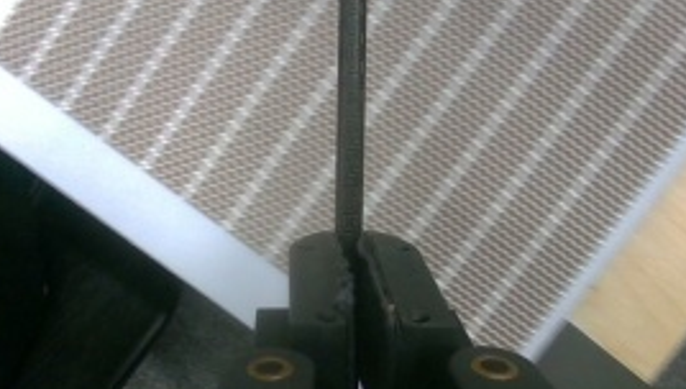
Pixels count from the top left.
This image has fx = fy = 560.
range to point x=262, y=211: 140 mm.
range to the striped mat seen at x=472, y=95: 143 mm.
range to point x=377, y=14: 142 mm.
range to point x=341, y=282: 90 mm.
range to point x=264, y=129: 140 mm.
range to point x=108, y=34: 139 mm.
